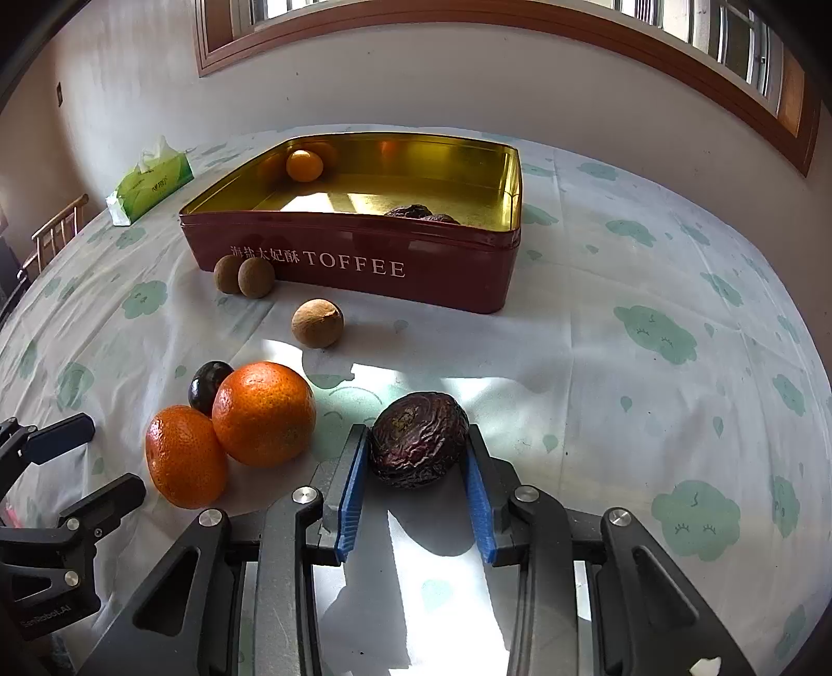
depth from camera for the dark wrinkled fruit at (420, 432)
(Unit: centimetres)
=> 10.3 centimetres
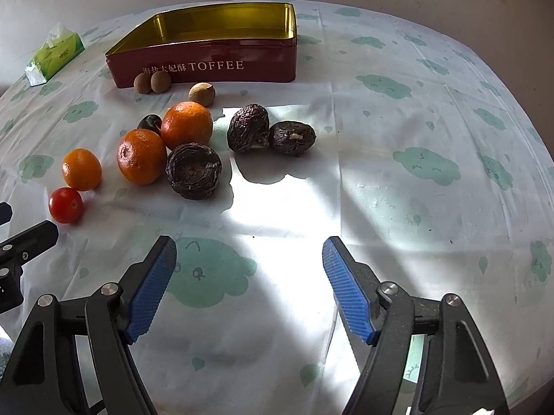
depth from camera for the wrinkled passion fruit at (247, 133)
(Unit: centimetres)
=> 16.8 centimetres
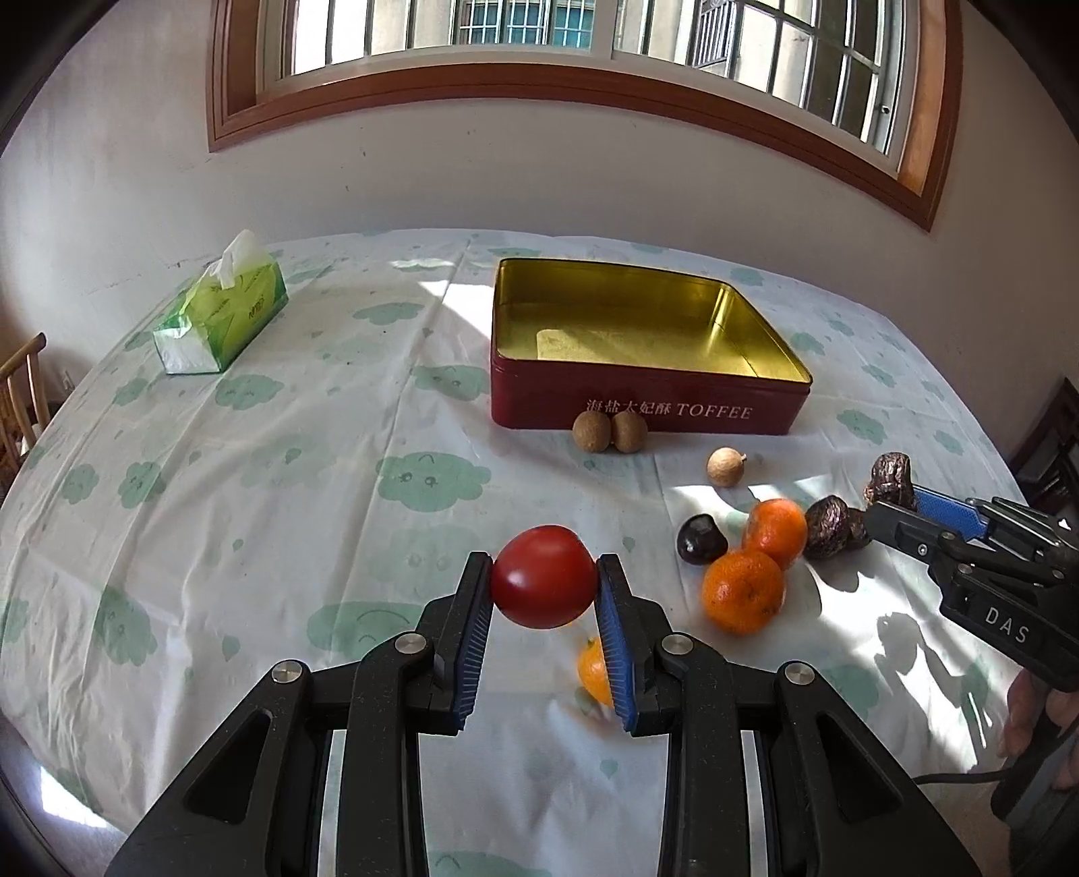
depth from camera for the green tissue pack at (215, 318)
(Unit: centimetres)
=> 27.1 centimetres
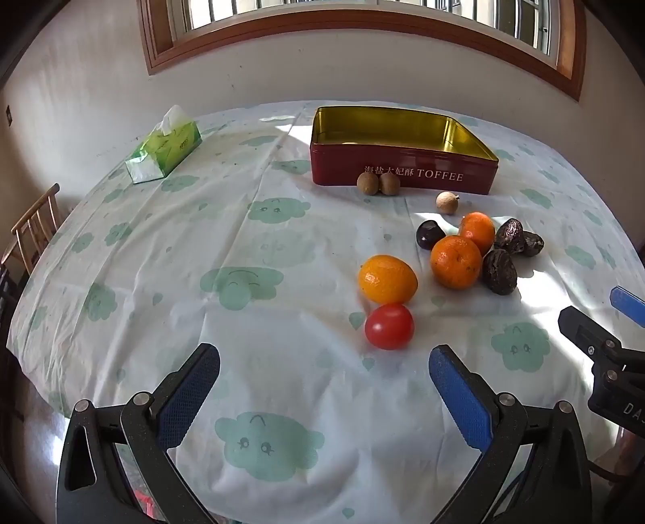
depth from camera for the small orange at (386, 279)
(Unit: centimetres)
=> 15.4 centimetres
